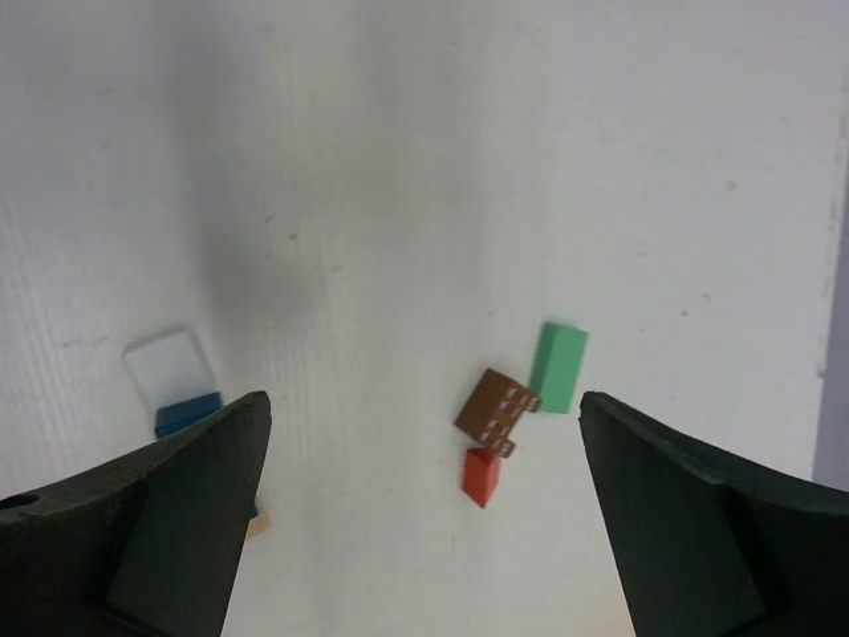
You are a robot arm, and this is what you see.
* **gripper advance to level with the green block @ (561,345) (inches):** 5.1
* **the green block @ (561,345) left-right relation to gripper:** right
